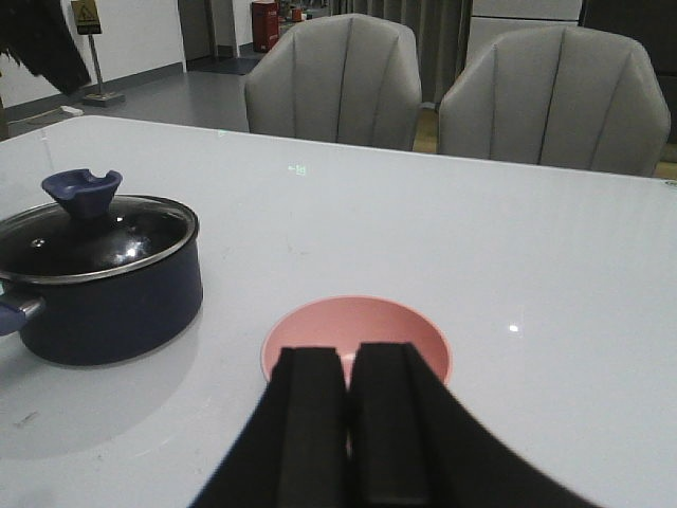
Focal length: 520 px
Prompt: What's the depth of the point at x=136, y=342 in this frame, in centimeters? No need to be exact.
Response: I'd say 44cm.

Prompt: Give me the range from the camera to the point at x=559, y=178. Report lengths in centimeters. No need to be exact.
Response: I'd estimate 81cm.

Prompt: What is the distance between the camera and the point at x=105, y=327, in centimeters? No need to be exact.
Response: 42cm or so.

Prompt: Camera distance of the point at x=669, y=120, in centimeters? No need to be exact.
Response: Roughly 104cm.

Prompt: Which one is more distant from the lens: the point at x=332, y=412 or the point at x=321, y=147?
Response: That would be the point at x=321, y=147.

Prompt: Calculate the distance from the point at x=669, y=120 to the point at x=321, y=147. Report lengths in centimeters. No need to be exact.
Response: Roughly 70cm.

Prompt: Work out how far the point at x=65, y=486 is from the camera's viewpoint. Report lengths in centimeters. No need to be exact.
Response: Around 34cm.

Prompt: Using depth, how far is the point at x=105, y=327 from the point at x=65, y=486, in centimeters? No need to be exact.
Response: 12cm or so.

